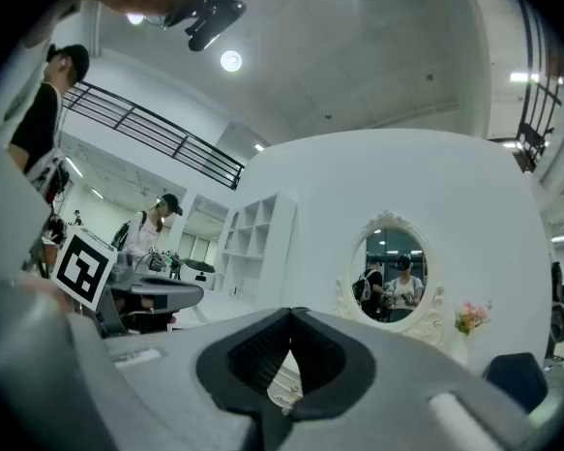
- What is the range offset of the point at (x=234, y=195) behind the point at (x=252, y=179)? Reply in plain English.
- With the point at (x=252, y=179) set to zero depth, the point at (x=234, y=195) sits at 0.46 m.
- Say which is nearer to the lens: the point at (x=208, y=276) or the point at (x=283, y=291). Reply in plain English.
- Of the point at (x=208, y=276) and the point at (x=283, y=291), the lower depth value goes to the point at (x=283, y=291).
- quick q: the point at (x=266, y=356) under 0.05 m from the cam?
- no
- I'm checking: the point at (x=342, y=195) further than 0.8 m from the camera?
- yes
- At what distance from the camera does the point at (x=302, y=200) appear? Reply in plain English.
- The distance between the lens and the point at (x=302, y=200) is 1.47 m.
